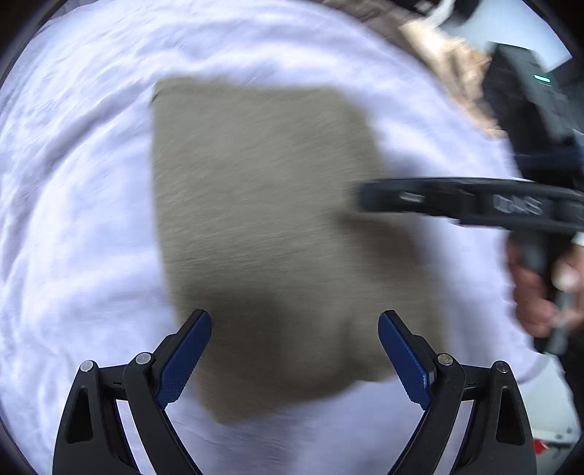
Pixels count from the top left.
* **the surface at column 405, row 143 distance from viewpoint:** 8.7 inches
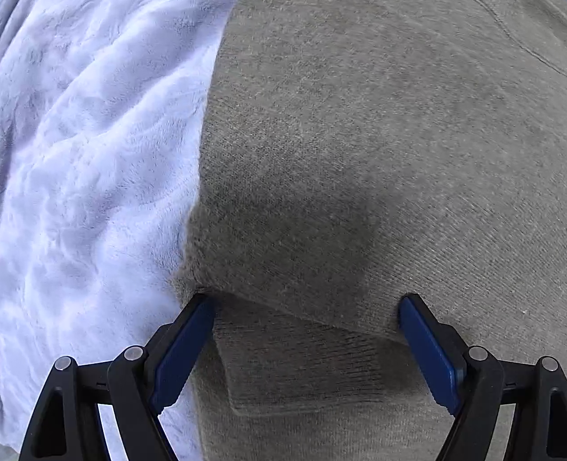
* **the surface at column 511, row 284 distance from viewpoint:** 4.4 inches
